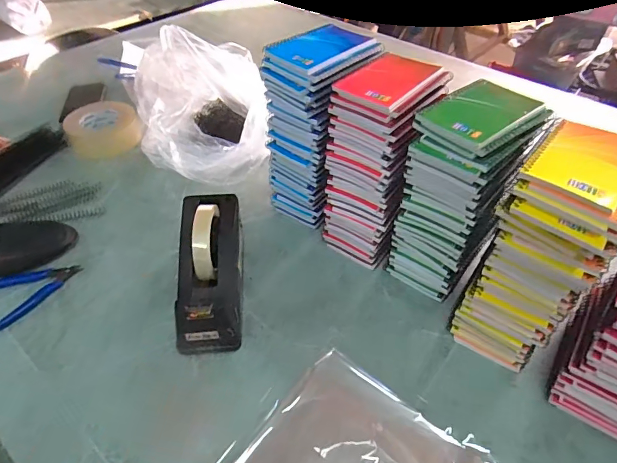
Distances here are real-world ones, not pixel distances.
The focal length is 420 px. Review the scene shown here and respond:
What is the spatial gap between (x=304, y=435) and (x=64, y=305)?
37.1 centimetres

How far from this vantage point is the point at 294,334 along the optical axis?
0.55 metres

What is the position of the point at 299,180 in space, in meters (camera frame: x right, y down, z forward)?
(-0.014, -0.079, 0.647)

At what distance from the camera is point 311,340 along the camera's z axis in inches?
21.21

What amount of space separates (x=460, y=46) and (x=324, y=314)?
202.6 centimetres

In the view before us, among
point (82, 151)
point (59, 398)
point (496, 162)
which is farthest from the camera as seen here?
point (82, 151)

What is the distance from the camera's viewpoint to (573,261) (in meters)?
0.39

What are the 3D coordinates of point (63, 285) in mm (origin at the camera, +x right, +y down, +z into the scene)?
(-350, 78, 597)

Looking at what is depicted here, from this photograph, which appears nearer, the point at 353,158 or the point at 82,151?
the point at 353,158

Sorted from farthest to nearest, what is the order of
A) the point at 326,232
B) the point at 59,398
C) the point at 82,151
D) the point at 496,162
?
the point at 82,151 → the point at 326,232 → the point at 59,398 → the point at 496,162

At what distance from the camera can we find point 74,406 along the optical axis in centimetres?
48.0

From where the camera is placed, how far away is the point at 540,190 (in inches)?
14.89

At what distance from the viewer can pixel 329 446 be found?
0.45m

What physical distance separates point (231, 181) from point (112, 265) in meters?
0.24

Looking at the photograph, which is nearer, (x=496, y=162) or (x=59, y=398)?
(x=496, y=162)

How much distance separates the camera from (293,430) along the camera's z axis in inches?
18.01

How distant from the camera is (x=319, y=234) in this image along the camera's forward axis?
672 millimetres

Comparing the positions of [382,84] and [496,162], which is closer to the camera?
[496,162]

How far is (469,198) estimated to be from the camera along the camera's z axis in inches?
17.70

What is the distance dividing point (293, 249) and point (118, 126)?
1.536ft

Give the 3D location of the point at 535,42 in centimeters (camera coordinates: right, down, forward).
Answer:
(116.8, -97.3, 215.1)

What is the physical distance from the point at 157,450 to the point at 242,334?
157 mm

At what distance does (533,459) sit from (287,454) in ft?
0.85
